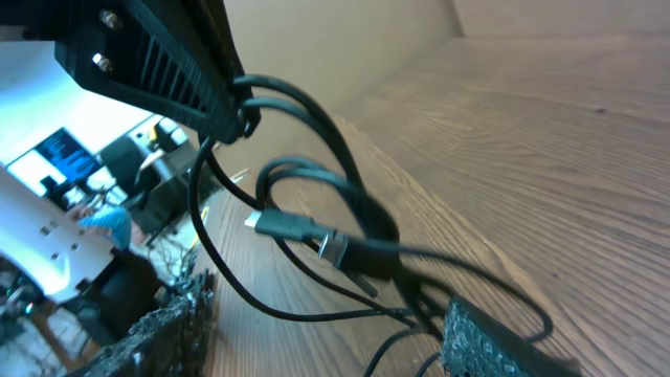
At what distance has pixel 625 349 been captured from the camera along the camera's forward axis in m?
0.216

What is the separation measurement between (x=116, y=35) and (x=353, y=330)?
12.19 inches

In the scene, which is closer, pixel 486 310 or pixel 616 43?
pixel 486 310

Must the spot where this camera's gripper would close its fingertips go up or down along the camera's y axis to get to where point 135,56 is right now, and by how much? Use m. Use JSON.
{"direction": "up", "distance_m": 0.089}

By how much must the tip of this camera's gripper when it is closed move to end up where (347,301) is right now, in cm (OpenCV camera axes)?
(1.7, 9.2, 28.3)

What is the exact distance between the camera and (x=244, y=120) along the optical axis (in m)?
0.140

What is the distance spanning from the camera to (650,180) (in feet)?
0.972

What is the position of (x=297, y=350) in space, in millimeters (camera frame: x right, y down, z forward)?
(-37, 174, 360)

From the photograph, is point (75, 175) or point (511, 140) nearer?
point (511, 140)

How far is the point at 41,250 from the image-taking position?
332 millimetres

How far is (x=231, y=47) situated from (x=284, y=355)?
1.071 ft

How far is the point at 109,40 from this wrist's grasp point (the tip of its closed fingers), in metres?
0.138

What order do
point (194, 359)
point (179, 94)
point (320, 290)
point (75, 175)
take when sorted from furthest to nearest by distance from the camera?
point (75, 175)
point (320, 290)
point (179, 94)
point (194, 359)

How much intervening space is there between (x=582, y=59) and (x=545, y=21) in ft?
0.522

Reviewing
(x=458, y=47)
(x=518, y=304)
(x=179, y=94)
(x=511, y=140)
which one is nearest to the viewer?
(x=179, y=94)

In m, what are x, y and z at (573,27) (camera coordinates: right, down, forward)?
(0.408, -0.269, 0.570)

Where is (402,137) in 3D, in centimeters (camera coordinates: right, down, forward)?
(12.7, -8.8, 61.5)

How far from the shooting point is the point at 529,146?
1.361 ft

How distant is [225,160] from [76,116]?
3123mm

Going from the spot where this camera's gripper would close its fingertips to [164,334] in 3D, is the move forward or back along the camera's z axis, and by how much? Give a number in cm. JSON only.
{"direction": "back", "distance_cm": 2.7}

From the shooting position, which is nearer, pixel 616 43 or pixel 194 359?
pixel 194 359

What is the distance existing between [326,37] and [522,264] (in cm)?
74.0

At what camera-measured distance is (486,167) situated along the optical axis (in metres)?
0.428

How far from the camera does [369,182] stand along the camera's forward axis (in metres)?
0.552

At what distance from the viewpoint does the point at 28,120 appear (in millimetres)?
3071

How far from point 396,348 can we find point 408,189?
0.767 feet

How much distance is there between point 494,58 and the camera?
0.670 meters
